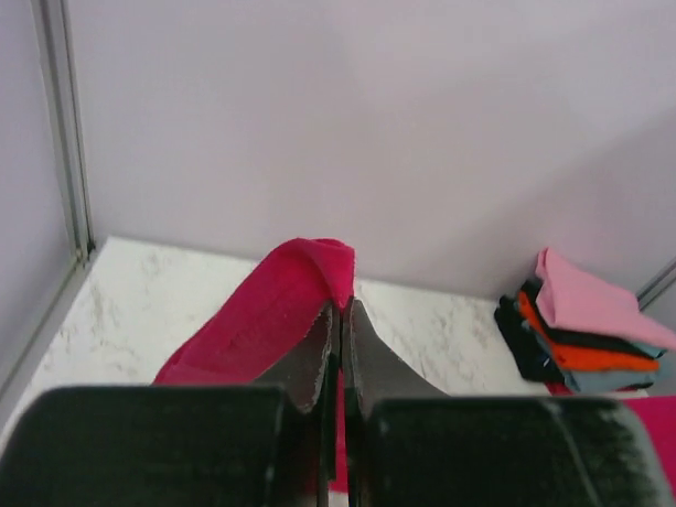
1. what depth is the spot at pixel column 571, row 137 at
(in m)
0.714 m.
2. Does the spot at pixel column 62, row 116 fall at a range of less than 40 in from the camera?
Yep.
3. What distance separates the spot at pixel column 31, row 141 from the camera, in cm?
58.4 cm.
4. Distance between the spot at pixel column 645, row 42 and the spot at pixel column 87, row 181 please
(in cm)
89.6 cm.
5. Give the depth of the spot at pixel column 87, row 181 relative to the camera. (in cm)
72.2 cm.
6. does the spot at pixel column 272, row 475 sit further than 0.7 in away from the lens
Yep.
